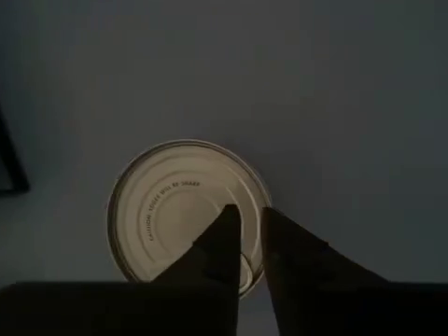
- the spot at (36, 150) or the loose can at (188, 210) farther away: The spot at (36, 150).
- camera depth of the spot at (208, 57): 17.9cm.
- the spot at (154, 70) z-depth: 18.5cm.
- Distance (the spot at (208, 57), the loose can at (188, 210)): 9.2cm.
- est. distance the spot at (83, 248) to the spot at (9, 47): 14.6cm.
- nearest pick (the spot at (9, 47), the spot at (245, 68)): The spot at (245, 68).
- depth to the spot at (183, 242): 14.9cm.
